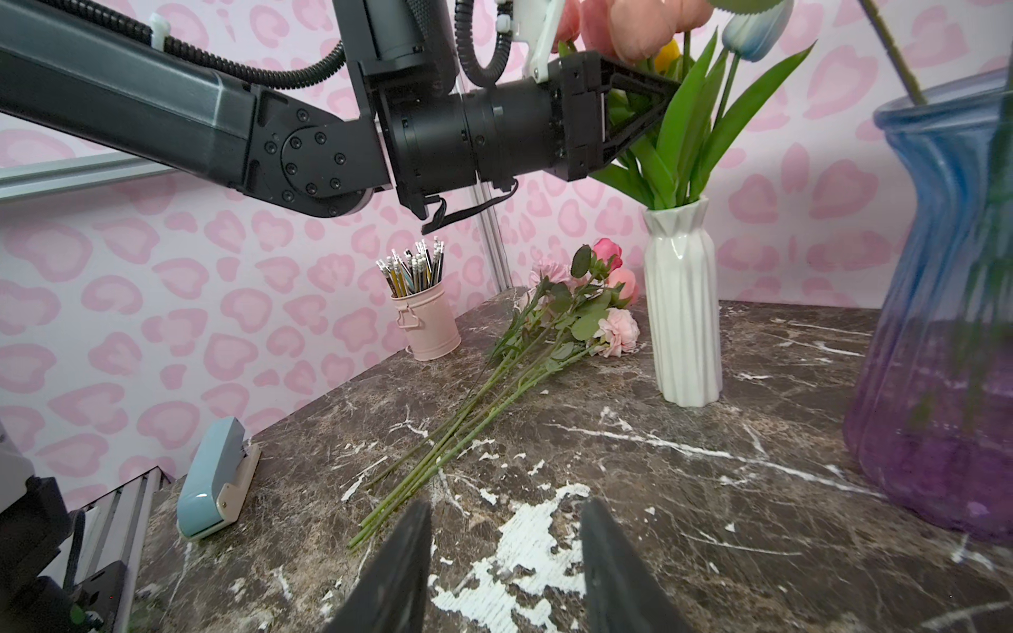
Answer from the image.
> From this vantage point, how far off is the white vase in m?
0.319 m
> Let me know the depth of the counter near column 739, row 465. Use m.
0.280 m
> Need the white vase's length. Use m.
0.179 m
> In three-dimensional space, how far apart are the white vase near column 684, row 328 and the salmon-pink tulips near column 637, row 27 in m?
0.220 m
